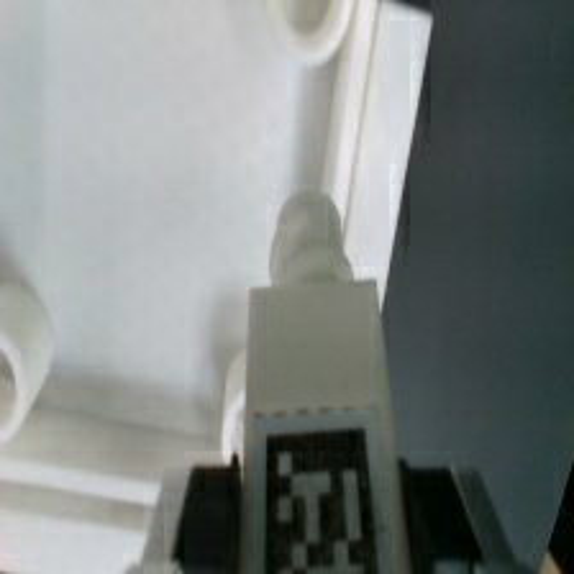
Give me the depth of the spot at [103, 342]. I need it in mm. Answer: I'd say 195 mm.
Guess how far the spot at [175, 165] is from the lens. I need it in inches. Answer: Estimated at 7 in.
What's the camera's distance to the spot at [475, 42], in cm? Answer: It's about 19 cm away.
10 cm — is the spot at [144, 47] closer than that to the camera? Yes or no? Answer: no
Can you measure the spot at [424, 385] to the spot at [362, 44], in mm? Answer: The distance is about 114 mm.
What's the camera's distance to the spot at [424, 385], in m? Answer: Maybe 0.22 m.
